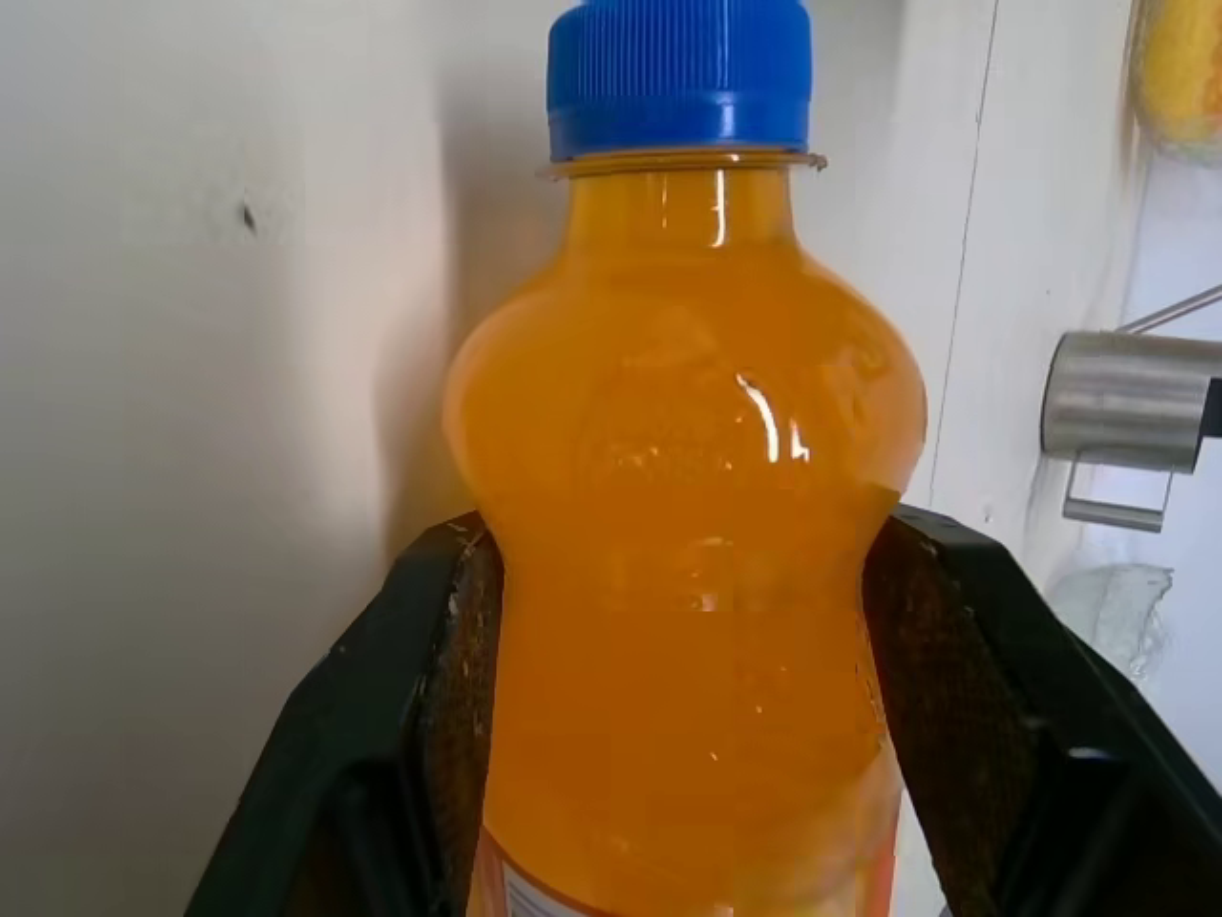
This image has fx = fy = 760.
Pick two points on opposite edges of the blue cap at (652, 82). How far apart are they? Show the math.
True span: about 2.8 cm
Edges: (546, 83), (812, 81)
Apparent span = sqrt((812 - 546)^2 + (83 - 81)^2) = 266 px
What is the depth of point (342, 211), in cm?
8.8
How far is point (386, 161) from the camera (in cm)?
9.2
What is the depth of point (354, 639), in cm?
6.9
